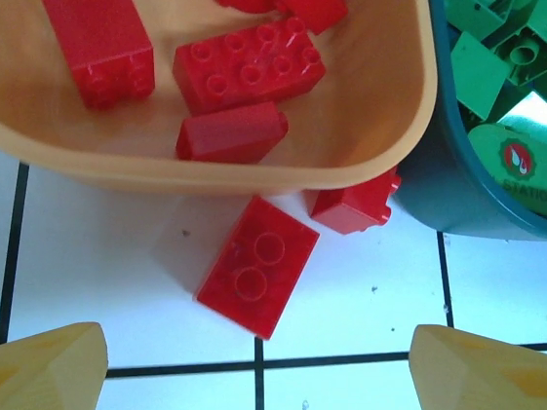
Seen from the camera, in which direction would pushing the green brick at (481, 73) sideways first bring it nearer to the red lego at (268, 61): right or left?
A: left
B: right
A: left
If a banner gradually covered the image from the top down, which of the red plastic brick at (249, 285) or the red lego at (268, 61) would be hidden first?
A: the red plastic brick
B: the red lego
B: the red lego
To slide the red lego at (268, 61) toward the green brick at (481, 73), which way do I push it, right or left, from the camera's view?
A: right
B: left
A: right
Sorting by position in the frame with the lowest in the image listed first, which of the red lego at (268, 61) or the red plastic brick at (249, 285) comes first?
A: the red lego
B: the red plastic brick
B: the red plastic brick
